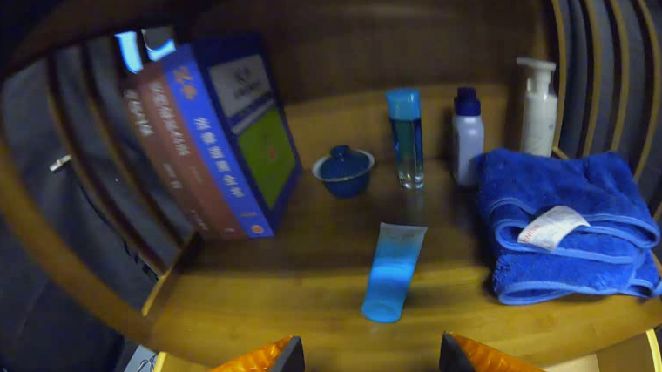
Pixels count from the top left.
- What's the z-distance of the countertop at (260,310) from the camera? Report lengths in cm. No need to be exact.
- 24 centimetres
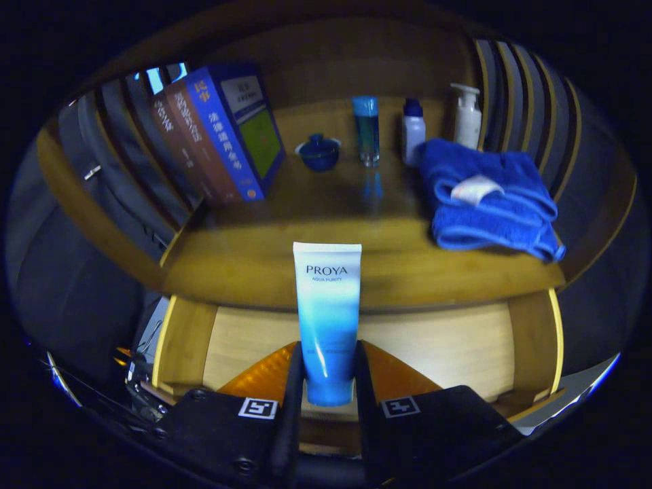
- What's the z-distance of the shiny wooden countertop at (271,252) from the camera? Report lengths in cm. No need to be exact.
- 26 centimetres
